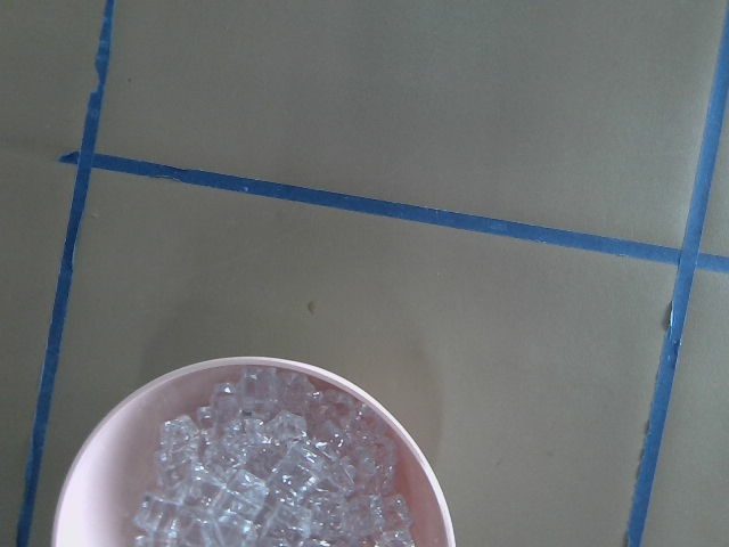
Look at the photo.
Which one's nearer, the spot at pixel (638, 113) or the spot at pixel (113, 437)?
The spot at pixel (113, 437)
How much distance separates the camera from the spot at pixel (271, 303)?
About 35.3 centimetres
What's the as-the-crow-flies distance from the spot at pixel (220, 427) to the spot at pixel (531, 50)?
About 30.6 centimetres
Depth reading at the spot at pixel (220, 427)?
About 31.4 centimetres
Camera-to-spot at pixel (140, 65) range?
About 35.6 centimetres
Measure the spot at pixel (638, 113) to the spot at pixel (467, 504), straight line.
About 27.6 centimetres
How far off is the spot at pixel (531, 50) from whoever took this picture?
About 34.0 centimetres
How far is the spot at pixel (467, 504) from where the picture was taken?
About 34.7 centimetres
